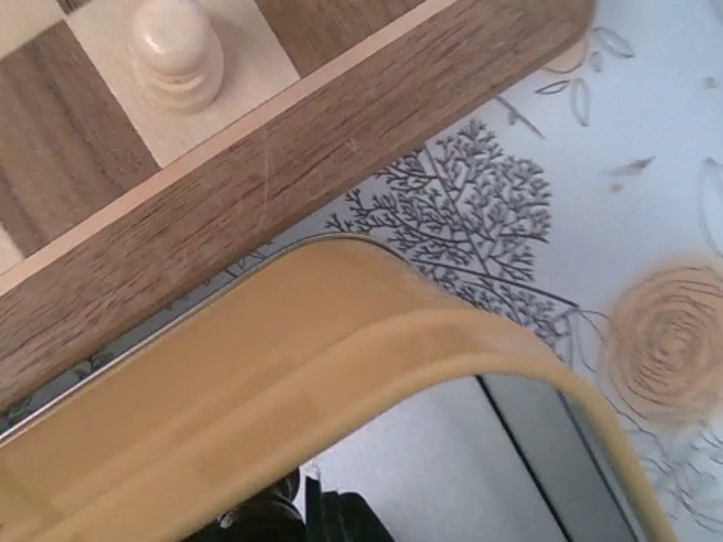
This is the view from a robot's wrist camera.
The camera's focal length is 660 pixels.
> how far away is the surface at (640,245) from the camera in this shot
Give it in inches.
approximately 6.5 in
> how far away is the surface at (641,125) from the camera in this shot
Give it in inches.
approximately 6.4 in
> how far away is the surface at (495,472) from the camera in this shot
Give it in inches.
approximately 6.3 in
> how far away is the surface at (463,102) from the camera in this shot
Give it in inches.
approximately 5.0 in
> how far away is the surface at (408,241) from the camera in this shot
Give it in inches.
approximately 6.0 in
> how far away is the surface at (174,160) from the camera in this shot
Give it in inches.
approximately 4.5 in
